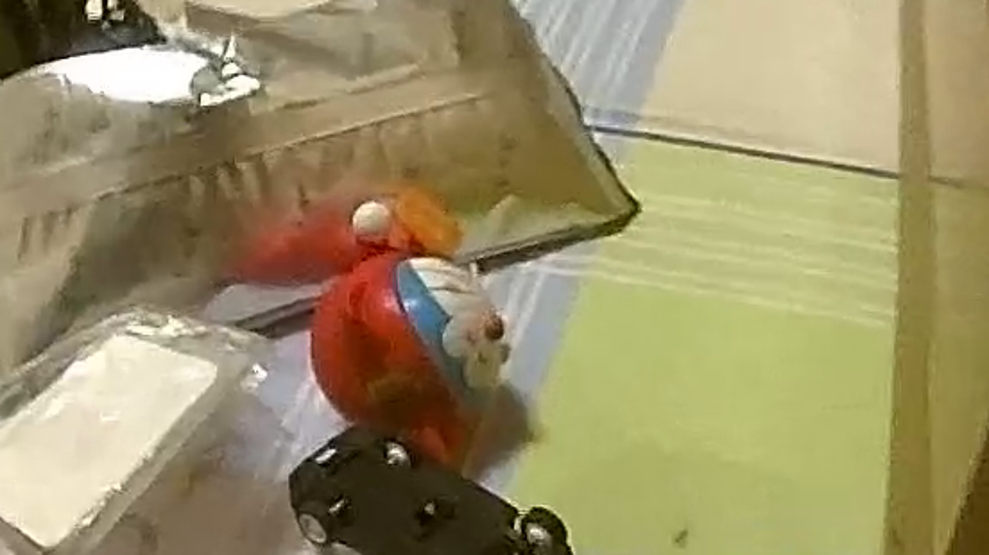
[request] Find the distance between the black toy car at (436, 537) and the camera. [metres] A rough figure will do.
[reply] 0.29 m.
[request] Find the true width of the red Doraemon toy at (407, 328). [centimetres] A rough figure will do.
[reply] 5 cm.
